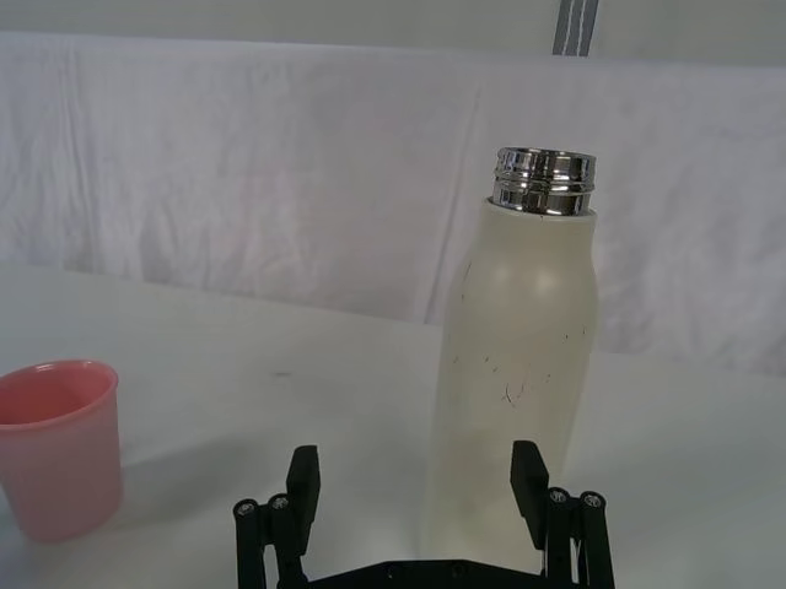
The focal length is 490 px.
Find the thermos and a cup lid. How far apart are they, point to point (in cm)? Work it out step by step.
Thermos: at (518, 367), depth ≈ 19.8 cm
Cup lid: at (59, 448), depth ≈ 24.7 cm
Offset across the image ≈ 22.9 cm
Depth offset = 24.7 − 19.8 = 4.9 cm
Distance = √(offset across the image² + depth offset²) = √(22.9² + 4.9²) = 23.4 cm
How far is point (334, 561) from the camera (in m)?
0.270
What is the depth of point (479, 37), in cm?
74.0
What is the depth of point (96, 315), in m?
0.548
